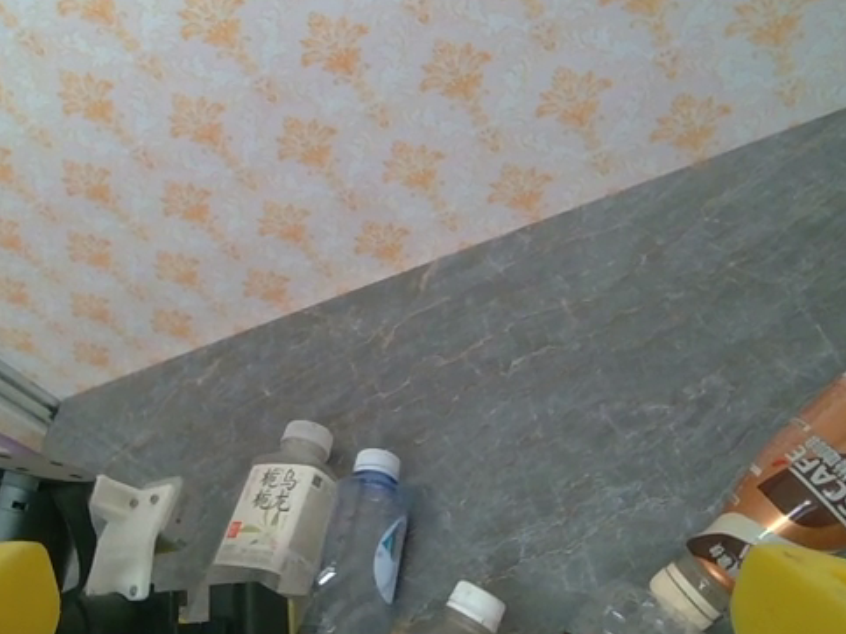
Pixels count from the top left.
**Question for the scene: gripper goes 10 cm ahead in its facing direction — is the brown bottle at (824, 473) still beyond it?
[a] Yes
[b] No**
a

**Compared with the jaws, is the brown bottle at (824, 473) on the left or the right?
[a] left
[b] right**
b

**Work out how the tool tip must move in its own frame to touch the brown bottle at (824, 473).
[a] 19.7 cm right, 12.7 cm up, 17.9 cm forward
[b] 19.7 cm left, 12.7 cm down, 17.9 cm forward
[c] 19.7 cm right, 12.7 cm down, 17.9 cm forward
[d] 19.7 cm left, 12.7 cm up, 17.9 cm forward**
c

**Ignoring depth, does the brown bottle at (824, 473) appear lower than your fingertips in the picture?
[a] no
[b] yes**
a

